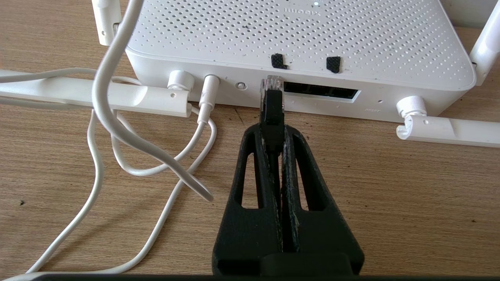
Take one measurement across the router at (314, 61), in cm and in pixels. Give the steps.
Real span ≈ 20.2 cm
Endpoints: (130, 61), (470, 61)
Span in the image = 470 - 130 = 340 px
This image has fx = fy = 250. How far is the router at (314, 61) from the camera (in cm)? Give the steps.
Depth = focal length × real span / span in the image = 250 × 20.2 / 340 = 14.9 cm
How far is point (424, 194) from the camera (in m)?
0.15
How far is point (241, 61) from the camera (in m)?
0.14
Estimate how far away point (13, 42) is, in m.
0.18
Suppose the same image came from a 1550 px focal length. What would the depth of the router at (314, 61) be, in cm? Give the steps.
Depth = focal length × real span / span in the image = 1550 × 20.2 / 340 = 92.1 cm
